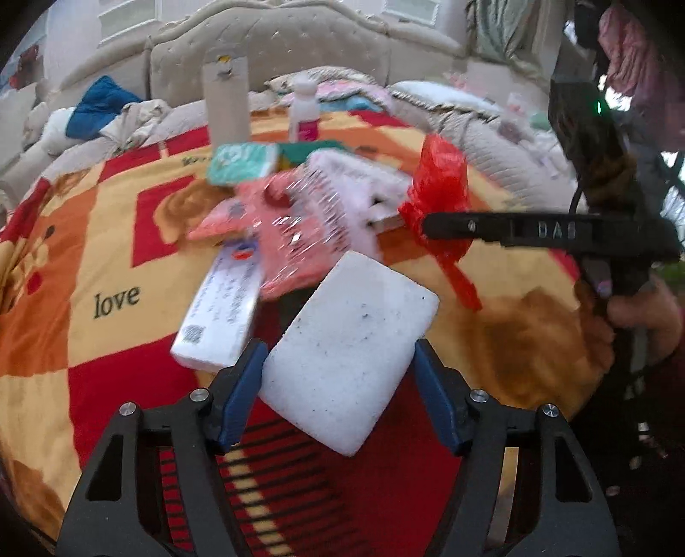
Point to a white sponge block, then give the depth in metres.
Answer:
(351, 343), 0.112 metres

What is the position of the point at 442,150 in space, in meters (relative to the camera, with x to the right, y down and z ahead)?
(0.070, -0.088, 0.154)

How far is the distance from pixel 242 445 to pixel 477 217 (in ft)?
0.62

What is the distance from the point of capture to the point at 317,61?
112.1 cm

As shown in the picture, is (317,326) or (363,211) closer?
(317,326)

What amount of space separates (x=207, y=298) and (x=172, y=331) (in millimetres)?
42

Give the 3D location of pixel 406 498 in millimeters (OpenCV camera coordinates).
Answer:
(38, 123, 107)

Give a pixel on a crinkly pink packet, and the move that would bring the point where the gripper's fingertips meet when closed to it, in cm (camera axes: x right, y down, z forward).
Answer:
(291,240), offset (-3.0, -6.0, 3.3)

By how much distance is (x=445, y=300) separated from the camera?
0.20 m

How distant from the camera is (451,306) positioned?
201 millimetres

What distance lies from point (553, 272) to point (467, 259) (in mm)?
130

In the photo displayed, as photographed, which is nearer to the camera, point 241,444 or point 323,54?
point 241,444

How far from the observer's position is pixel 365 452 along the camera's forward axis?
126mm

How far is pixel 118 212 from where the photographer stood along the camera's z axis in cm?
24.0

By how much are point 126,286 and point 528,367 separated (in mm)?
352

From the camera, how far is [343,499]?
0.11 meters

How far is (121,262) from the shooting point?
19.6cm

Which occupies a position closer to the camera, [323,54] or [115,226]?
[115,226]

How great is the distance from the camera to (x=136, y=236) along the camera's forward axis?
0.715 ft
